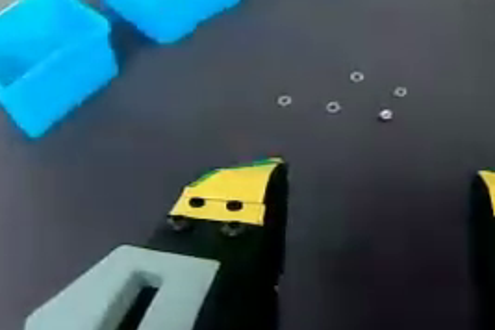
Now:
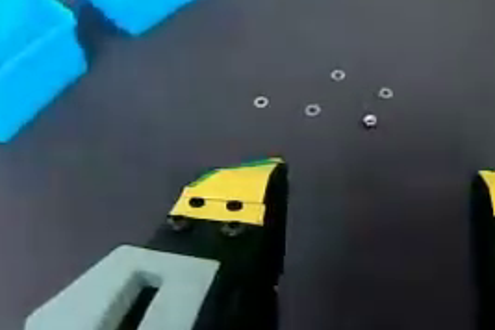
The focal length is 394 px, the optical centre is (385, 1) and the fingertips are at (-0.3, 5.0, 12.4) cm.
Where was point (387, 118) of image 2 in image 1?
[400, 116]
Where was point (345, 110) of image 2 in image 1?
[362, 108]
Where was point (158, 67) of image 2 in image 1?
[185, 74]
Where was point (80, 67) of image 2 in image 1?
[111, 71]
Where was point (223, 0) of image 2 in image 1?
[247, 15]
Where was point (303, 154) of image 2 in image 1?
[309, 155]
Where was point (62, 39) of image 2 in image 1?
[94, 44]
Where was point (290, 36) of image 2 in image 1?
[310, 44]
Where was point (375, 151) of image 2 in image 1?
[383, 151]
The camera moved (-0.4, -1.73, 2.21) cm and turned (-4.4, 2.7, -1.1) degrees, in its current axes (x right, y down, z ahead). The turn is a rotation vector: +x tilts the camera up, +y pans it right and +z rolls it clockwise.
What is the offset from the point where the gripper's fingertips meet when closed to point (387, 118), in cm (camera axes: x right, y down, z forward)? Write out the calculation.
Same point in image 1: (400, 116)
Lens distortion: small
Corrected for the turn = (400, 116) rotated by (4.4, -2.7, 1.1) degrees = (379, 84)
Disparity in y = 84 − 118 = -34 px
Pixels from centre = 84 − 1 = 83 px
Depth = (focal length × move down − pixels from centre × move ahead) / disparity = (394 × (-1.73) − 83 × 2.21) / (-34) = (-681.62 − 183.43) / (-34) = -865.05 / (-34) = 25.4 cm
Right of the camera ≈ 0.1 cm
Down from the camera ≈ 7.8 cm
Offset = (right, down, depth) − fingertips = (0.1, 7.8, 25.4) − (-0.3, 5.0, 12.4) = (0.4, 2.8, 13.0) cm
Between the fingers? no
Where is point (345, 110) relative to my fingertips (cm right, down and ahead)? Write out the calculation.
Same point in image 1: (362, 108)
Lens distortion: small
Corrected for the turn = (362, 108) rotated by (4.4, -2.7, 1.1) degrees = (342, 76)
Disparity in y = 76 − 110 = -34 px
Pixels from centre = 76 − 1 = 75 px
Depth = (focal length × move down − pixels from centre × move ahead) / disparity = (394 × (-1.73) − 75 × 2.21) / (-34) = (-681.62 − 165.75) / (-34) = -847.37 / (-34) = 24.9 cm
Right of the camera ≈ -2.6 cm
Down from the camera ≈ 7.1 cm
Offset = (right, down, depth) − fingertips = (-2.6, 7.1, 24.9) − (-0.3, 5.0, 12.4) = (-2.3, 2.1, 12.5) cm
Between the fingers? no
